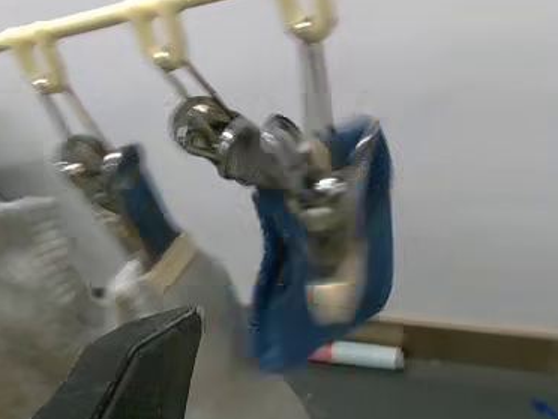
I need the actual distance from pixel (90, 383) to pixel (29, 242), not the on-screen one. Measure in centimeters. Digits only.
17.6
I need the actual distance from pixel (62, 331) to pixel (9, 278), not the on-screen one. Measure in centimeters. Digits only.
2.8
I need the actual distance from pixel (36, 358) to pixel (86, 401), not the on-screen one. Measure in centimeters. Digits only.
18.1
From where this photo was taken, how far away is pixel (29, 242)? Measure in centimeters. Digits only.
23.5
